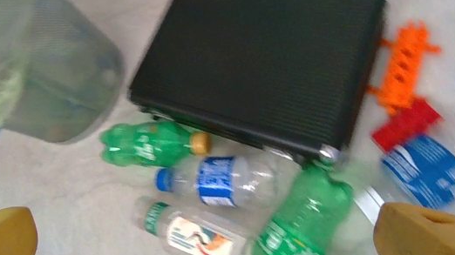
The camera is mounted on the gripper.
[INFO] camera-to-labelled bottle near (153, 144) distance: 43.6 cm
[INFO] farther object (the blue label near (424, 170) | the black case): the black case
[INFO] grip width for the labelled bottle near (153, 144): 5.6 cm
